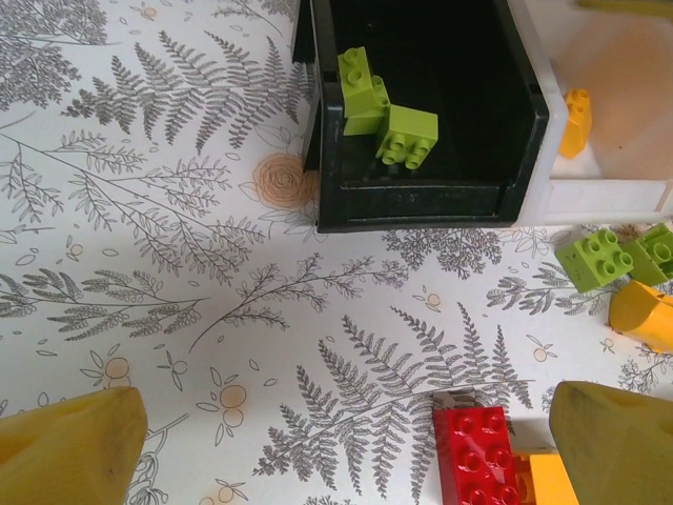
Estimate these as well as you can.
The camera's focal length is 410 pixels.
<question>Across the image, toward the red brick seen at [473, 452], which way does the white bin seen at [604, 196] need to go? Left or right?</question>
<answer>left</answer>
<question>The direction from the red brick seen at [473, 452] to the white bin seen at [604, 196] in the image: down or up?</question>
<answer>up</answer>
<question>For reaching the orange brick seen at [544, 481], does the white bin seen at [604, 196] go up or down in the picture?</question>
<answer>down</answer>
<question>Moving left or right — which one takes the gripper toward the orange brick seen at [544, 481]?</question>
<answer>right</answer>
